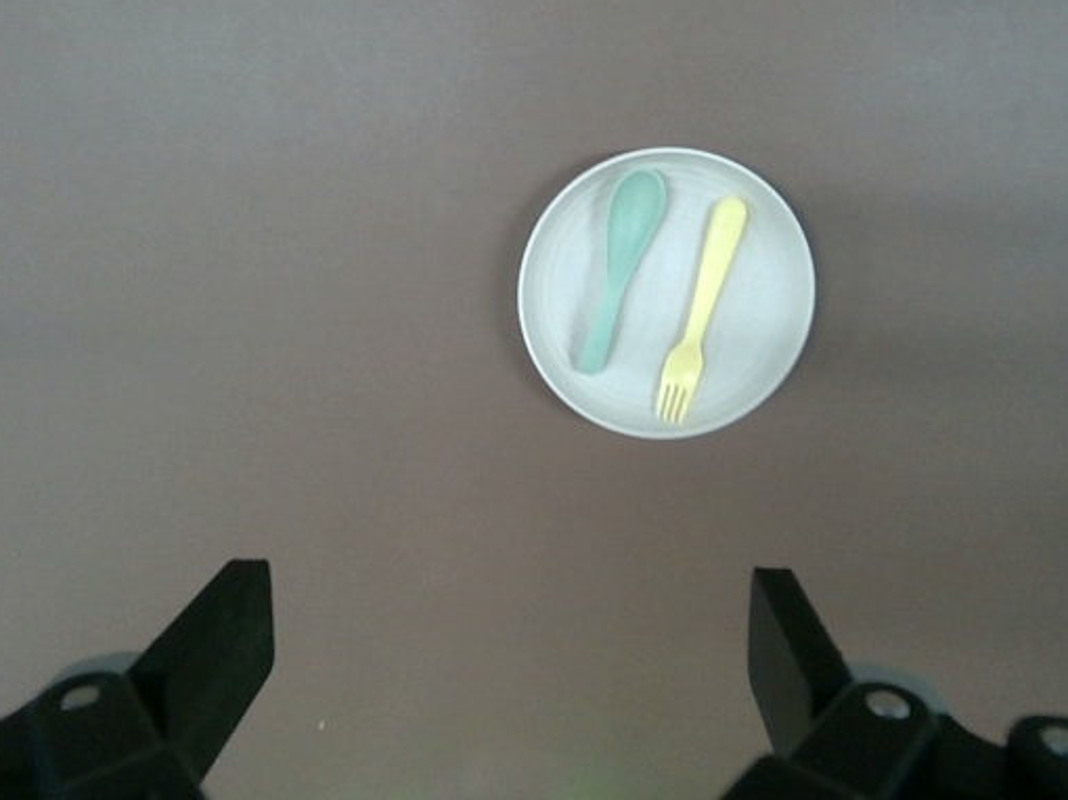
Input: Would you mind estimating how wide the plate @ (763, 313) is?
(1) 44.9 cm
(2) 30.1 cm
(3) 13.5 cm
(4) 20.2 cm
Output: (4)
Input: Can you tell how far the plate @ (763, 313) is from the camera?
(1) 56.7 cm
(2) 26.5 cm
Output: (1)
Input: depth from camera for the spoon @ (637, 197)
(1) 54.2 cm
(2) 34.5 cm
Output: (1)
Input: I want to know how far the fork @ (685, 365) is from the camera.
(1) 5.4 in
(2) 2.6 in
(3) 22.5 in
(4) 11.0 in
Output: (3)
